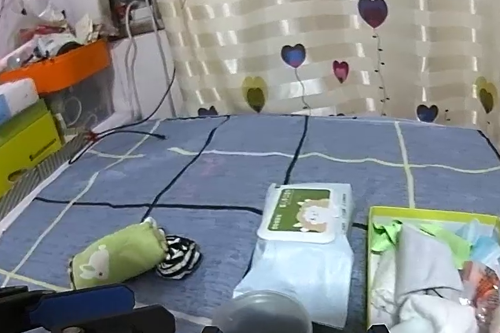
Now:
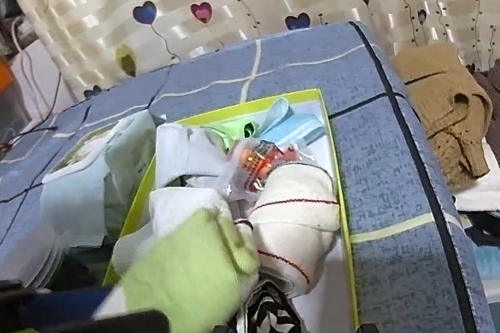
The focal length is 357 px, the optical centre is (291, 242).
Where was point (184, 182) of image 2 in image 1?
[438, 293]
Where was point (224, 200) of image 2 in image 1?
[475, 318]
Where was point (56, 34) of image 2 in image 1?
[186, 38]
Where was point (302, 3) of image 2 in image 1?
[436, 95]
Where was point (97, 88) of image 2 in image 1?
[213, 110]
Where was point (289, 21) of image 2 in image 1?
[420, 109]
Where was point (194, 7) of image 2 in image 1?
[335, 64]
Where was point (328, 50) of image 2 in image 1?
[467, 158]
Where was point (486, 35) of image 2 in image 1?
out of view
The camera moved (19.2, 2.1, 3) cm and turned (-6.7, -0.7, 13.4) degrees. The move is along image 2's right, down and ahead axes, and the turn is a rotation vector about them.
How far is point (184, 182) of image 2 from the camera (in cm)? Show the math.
Match in image 1: (438, 293)
Lens distortion: too large to triangulate
Depth ~ 23.2 cm
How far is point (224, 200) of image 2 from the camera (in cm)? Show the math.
Match in image 1: (475, 318)
Lens distortion: too large to triangulate
Depth ~ 21.9 cm
